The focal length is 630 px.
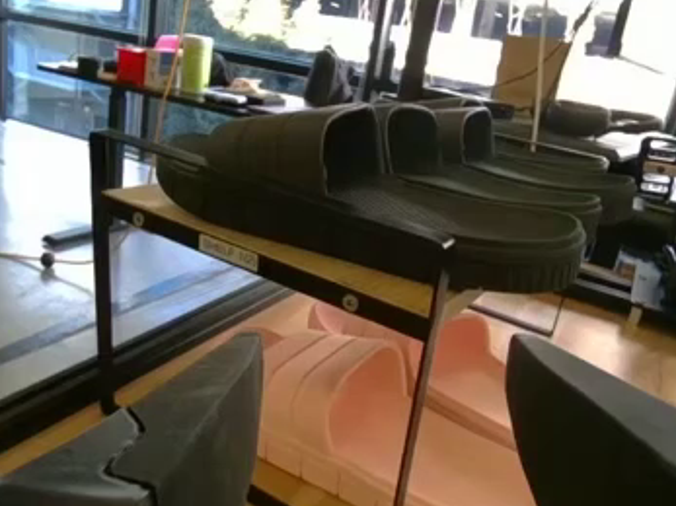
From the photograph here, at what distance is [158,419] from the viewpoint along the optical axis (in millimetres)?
70

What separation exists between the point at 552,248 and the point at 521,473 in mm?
173

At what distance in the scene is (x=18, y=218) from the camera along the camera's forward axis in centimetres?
286.6

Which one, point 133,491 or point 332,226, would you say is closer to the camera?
point 133,491

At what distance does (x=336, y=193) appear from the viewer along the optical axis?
317 mm

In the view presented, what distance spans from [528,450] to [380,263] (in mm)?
185

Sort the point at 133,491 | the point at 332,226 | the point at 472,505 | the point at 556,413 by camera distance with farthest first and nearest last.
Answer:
the point at 472,505, the point at 332,226, the point at 556,413, the point at 133,491

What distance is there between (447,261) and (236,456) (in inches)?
7.14

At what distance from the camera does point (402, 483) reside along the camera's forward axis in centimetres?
29.7

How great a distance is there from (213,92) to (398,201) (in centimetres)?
215.5

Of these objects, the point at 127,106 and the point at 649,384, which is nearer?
the point at 649,384

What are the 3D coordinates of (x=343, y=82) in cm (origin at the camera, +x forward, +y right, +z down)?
(290.4, 2.4, -78.5)

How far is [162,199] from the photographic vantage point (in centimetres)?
34.5

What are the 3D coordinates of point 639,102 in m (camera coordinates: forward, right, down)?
(1.206, 0.574, -0.288)

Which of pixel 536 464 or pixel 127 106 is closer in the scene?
pixel 536 464

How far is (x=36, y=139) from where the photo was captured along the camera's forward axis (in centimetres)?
410.6

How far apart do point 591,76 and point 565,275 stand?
1.05m

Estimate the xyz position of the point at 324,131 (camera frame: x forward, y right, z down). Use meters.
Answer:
(0.297, -0.007, -0.057)

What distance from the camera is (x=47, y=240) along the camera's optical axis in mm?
2634

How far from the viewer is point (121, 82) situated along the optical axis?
238.0 cm

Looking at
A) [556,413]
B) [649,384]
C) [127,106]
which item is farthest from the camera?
[127,106]

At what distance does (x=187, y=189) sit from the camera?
32.5 centimetres

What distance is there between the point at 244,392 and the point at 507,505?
1.023 feet
